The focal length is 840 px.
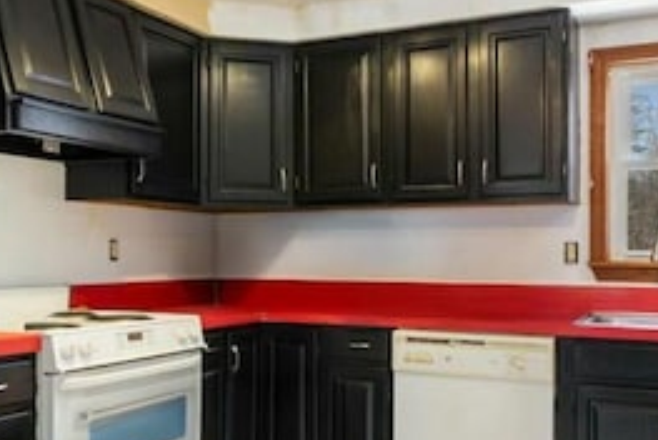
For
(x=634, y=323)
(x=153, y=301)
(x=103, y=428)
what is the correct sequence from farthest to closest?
1. (x=153, y=301)
2. (x=634, y=323)
3. (x=103, y=428)

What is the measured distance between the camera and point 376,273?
13.6 ft

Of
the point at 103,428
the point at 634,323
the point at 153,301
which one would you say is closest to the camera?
the point at 103,428

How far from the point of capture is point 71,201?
11.5ft

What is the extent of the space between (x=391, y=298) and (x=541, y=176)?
968 mm

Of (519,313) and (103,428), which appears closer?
(103,428)

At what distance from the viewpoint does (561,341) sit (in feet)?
10.4

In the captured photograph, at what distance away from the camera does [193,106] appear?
3820mm

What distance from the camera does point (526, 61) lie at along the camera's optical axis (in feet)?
11.8

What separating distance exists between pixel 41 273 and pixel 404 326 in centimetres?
149

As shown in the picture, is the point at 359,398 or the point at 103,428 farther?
the point at 359,398

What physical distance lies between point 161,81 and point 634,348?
2180 mm

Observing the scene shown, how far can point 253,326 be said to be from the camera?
143 inches

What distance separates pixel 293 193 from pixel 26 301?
4.43 feet

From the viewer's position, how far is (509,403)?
324 centimetres

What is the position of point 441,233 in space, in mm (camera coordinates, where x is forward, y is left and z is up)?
(4005, -526, -72)

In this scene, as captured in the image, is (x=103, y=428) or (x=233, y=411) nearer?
(x=103, y=428)

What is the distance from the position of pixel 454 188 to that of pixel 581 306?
76cm

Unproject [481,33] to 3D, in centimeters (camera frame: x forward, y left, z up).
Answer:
(368, -64, 78)

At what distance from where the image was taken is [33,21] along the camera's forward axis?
114 inches

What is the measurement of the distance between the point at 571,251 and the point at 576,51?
86 cm

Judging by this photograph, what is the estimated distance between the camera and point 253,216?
4411 mm

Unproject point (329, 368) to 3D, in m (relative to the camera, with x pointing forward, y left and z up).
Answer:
(3.57, 0.00, -0.64)
